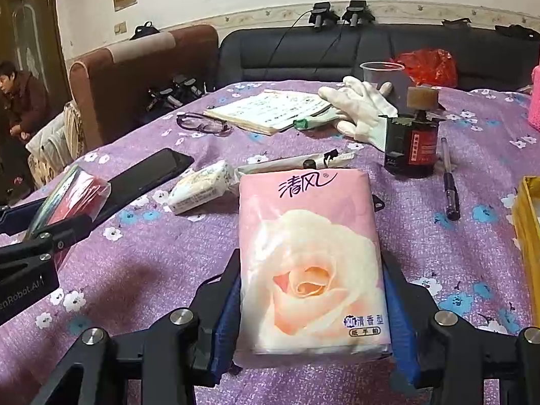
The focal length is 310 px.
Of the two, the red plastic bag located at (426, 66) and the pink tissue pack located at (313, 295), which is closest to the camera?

The pink tissue pack is the nearer one.

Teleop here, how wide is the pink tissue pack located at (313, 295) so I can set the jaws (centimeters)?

Roughly 4.8 centimeters.

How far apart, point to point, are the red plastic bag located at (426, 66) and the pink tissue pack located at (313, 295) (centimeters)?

roughly 127.0 centimeters

